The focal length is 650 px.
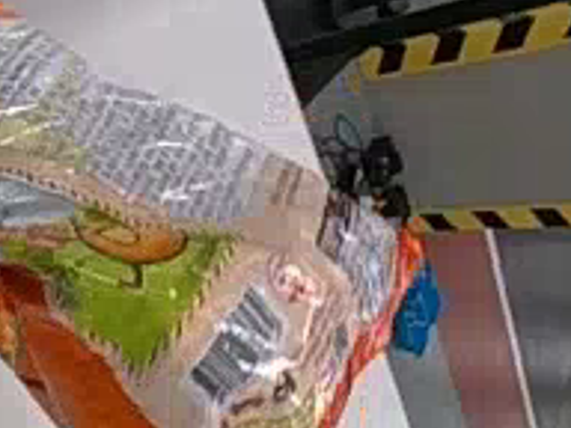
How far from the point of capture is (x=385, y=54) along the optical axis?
7.407 feet

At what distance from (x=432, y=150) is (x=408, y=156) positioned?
0.09 metres

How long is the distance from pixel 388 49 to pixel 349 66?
137 millimetres

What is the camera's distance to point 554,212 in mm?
2275

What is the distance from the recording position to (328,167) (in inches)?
81.69

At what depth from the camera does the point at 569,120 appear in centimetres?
211.2

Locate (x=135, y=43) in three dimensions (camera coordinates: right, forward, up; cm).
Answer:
(-8.4, 35.4, 9.5)

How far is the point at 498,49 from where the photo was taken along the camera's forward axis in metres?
2.08

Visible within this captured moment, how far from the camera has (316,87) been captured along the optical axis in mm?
2059

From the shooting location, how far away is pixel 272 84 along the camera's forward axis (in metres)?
0.48

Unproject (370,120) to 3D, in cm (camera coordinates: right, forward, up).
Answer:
(28.9, 237.0, 33.1)

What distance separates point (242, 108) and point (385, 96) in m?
1.95

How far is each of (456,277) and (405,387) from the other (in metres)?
0.54

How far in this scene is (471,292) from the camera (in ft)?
9.62

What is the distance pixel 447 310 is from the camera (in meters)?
2.69

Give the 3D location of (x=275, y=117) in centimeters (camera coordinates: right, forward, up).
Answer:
(-0.9, 48.6, 7.1)
